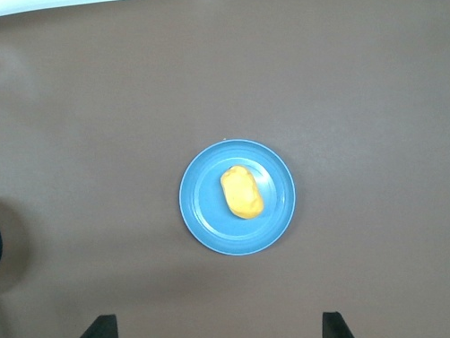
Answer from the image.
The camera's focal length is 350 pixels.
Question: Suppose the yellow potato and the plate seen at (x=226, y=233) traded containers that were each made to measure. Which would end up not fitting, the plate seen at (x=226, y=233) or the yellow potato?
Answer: The plate.

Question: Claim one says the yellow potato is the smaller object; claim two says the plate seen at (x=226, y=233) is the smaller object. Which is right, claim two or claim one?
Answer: Claim one.

